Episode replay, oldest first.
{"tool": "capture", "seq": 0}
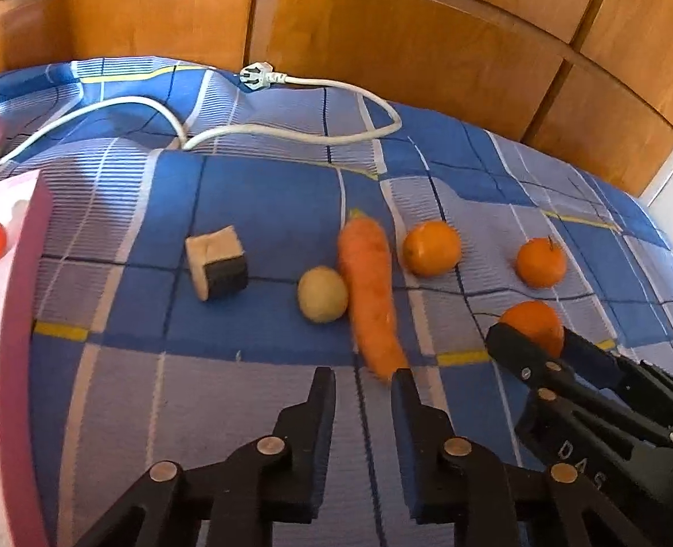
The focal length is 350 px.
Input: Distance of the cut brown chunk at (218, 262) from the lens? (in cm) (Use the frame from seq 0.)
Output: The cut brown chunk at (218, 262) sits 15.8 centimeters from the camera.
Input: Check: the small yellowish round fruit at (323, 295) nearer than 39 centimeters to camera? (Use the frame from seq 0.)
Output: yes
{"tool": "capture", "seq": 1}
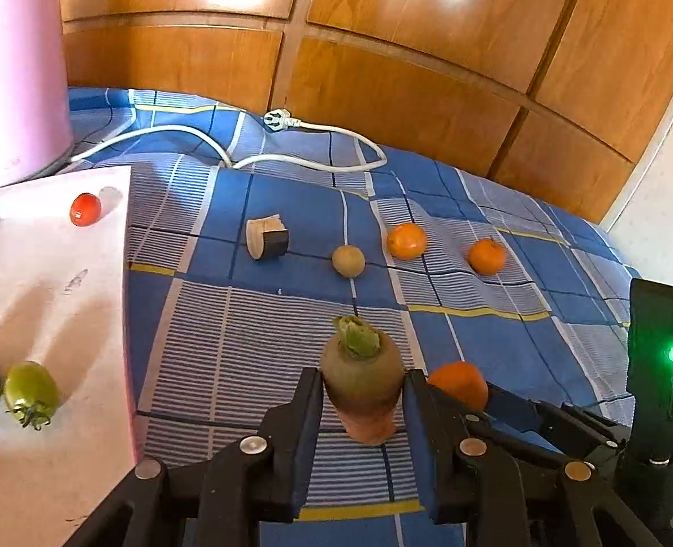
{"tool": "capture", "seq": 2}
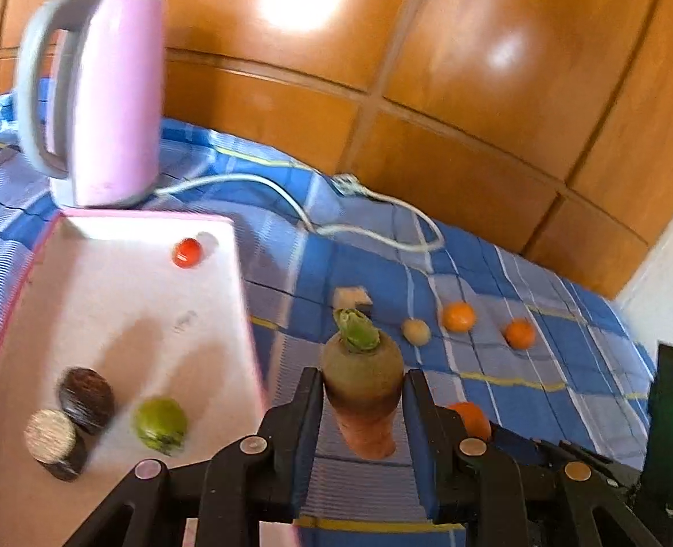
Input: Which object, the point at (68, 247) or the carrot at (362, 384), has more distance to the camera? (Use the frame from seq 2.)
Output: Of the pair the point at (68, 247) and the carrot at (362, 384), the one farther out is the point at (68, 247).
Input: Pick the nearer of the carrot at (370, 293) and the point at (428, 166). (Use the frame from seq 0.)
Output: Between the carrot at (370, 293) and the point at (428, 166), the one that comes first in depth is the carrot at (370, 293).
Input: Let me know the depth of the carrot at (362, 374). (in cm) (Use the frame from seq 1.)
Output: The scene depth at the carrot at (362, 374) is 10.9 centimeters.
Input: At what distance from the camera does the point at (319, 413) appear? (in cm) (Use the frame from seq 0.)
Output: Looking through the camera, the point at (319, 413) is about 9.3 centimeters away.
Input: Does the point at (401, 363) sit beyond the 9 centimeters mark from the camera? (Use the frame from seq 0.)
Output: yes
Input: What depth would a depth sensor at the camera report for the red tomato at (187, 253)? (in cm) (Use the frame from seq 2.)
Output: Along the camera's viewing axis, the red tomato at (187, 253) is 29.5 centimeters out.
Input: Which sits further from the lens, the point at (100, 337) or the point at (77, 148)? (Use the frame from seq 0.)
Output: Between the point at (77, 148) and the point at (100, 337), the greater distance from the camera belongs to the point at (77, 148).
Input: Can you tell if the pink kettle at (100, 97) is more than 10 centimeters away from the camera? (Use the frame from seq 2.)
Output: yes
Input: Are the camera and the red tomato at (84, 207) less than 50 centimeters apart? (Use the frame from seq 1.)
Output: yes
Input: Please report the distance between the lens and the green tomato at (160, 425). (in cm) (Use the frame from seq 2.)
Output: The depth of the green tomato at (160, 425) is 16.4 centimeters.
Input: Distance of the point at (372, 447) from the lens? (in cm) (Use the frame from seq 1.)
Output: Seen from the camera, the point at (372, 447) lies at a depth of 18.0 centimeters.
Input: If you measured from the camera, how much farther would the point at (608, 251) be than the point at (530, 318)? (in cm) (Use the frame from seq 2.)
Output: The offset in depth of the point at (608, 251) relative to the point at (530, 318) is 17.2 centimeters.
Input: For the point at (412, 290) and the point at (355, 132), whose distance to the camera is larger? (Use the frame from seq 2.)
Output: Between the point at (412, 290) and the point at (355, 132), the object deeper in the scene is the point at (355, 132).
